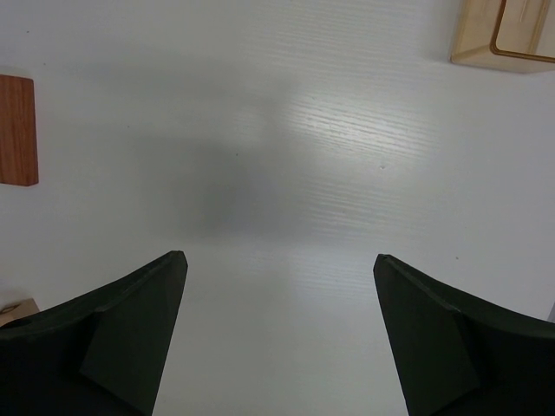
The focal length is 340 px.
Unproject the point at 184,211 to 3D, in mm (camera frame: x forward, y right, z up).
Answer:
(313, -91, 1)

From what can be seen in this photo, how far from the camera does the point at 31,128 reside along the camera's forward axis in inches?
11.11

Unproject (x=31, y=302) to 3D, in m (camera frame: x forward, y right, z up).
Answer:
(0.332, -0.249, -0.090)

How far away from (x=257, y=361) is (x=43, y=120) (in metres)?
0.305

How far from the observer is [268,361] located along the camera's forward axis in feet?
1.182

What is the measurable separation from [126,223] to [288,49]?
0.211 m

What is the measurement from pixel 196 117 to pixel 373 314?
255mm

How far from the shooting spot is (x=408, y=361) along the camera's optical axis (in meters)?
0.109

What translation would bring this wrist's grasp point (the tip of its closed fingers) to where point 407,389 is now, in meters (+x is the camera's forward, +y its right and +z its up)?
(-0.038, 0.043, -0.037)

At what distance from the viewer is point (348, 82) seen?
0.286m

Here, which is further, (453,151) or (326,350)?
(326,350)

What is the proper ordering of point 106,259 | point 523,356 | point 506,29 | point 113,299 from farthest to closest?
1. point 106,259
2. point 506,29
3. point 113,299
4. point 523,356

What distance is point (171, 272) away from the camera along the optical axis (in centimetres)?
12.9

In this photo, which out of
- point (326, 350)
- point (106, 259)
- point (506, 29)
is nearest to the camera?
point (506, 29)

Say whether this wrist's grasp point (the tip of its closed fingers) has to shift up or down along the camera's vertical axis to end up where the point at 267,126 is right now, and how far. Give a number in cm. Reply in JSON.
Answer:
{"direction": "up", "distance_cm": 9.5}

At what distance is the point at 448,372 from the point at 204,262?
0.271 meters

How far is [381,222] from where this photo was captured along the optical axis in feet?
1.051

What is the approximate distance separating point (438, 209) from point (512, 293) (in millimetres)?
126

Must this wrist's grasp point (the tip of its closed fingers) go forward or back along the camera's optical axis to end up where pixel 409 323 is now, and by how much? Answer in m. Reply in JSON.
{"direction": "back", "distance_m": 0.041}

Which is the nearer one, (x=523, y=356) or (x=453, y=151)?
(x=523, y=356)

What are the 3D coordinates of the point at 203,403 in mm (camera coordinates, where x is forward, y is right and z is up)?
(373, -89, -211)

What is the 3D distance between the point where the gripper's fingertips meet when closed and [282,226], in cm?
17.1

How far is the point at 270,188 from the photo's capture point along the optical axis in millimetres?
309

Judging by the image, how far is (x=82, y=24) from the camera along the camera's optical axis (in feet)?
0.884

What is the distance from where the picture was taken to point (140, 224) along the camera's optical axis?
0.316 m

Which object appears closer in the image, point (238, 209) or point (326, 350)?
point (238, 209)

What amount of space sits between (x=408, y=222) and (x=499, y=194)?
0.087 meters
